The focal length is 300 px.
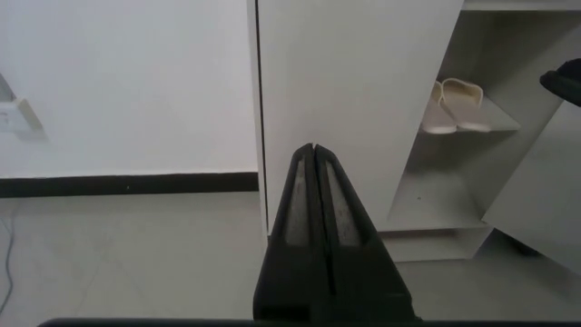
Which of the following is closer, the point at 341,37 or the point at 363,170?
the point at 341,37

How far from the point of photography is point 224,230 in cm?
86.6

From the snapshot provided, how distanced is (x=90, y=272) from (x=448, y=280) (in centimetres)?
94.1

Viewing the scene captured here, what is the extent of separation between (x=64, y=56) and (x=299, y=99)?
1.976ft

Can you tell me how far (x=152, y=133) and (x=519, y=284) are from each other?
1.069 metres

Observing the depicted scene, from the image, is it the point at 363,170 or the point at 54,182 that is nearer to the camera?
the point at 363,170

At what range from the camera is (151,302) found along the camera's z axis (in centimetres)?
72.0

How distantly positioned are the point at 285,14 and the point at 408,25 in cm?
16.6

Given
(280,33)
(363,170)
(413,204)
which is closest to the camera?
(280,33)

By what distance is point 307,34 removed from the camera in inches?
15.48

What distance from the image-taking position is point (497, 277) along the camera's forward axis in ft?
2.625

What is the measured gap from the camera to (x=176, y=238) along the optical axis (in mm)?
845

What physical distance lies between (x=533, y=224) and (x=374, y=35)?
1.855 ft

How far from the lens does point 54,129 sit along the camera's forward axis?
0.801m

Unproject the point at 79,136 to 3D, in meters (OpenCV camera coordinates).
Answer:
(-0.578, -0.083, 0.819)

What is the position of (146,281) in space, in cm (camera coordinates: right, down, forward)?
(-36.4, 29.0, 75.8)

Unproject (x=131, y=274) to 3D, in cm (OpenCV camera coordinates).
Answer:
(-41.0, 27.8, 77.0)

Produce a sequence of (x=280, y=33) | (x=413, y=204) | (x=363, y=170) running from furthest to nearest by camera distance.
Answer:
(x=413, y=204) → (x=363, y=170) → (x=280, y=33)

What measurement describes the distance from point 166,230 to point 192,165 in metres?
0.200

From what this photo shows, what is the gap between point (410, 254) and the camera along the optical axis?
32.24 inches

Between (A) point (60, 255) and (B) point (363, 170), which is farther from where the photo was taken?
(A) point (60, 255)

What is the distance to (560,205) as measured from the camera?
23.38 inches

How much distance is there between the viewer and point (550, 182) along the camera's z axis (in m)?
0.586
